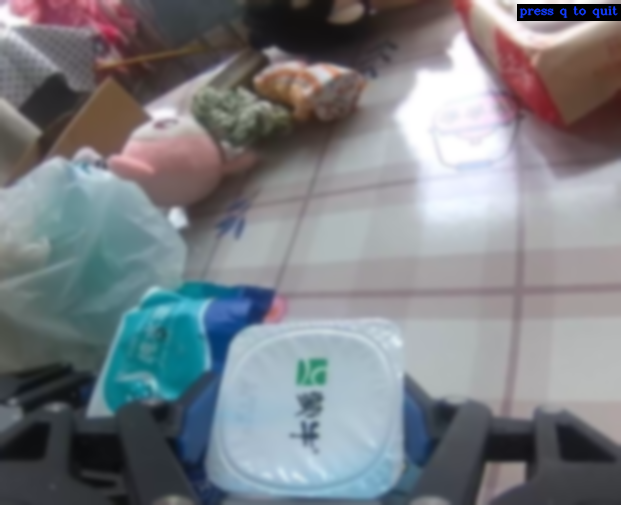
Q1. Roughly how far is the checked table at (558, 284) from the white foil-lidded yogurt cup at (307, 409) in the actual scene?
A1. 132 millimeters

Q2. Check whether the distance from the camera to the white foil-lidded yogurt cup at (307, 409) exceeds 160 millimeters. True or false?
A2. False

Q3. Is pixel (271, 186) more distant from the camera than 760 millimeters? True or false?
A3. False

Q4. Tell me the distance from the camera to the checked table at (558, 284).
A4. 174 millimeters

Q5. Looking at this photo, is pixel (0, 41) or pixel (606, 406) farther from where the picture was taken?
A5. Pixel (0, 41)

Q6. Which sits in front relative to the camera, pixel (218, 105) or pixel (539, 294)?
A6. Pixel (539, 294)

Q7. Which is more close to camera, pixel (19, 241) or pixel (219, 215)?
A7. Pixel (19, 241)

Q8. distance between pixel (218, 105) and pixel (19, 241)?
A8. 214 millimeters

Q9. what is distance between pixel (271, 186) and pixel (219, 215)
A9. 52 millimeters

